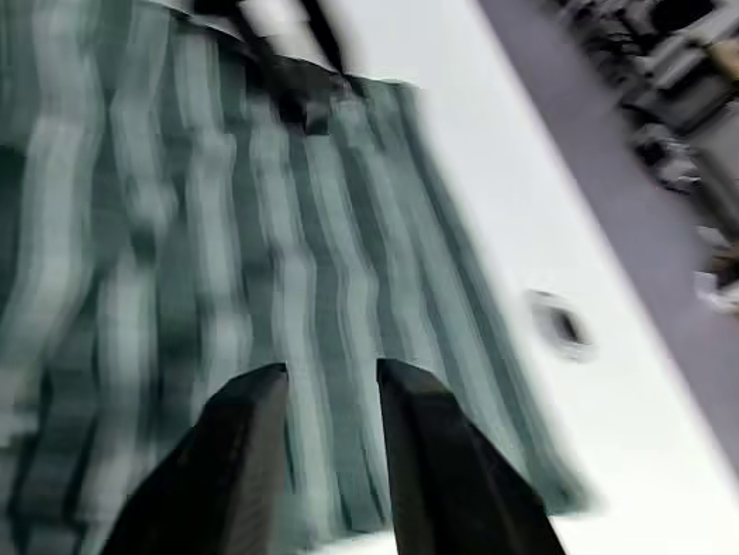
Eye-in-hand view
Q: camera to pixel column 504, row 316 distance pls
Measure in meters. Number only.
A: 0.298
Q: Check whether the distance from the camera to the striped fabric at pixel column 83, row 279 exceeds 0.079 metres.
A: Yes.
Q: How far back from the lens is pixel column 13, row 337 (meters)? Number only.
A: 0.143
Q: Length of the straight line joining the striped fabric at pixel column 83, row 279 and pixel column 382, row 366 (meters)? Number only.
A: 0.136
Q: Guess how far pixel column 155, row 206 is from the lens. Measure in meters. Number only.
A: 0.201
